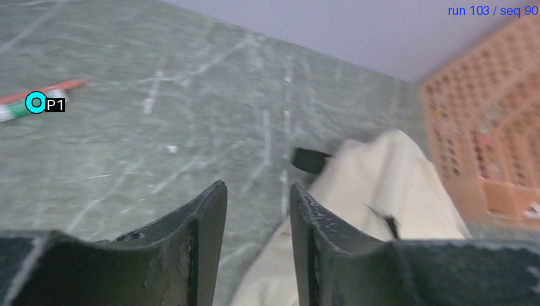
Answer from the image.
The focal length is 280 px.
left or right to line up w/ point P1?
Looks like left.

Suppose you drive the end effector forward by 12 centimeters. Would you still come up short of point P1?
Yes.

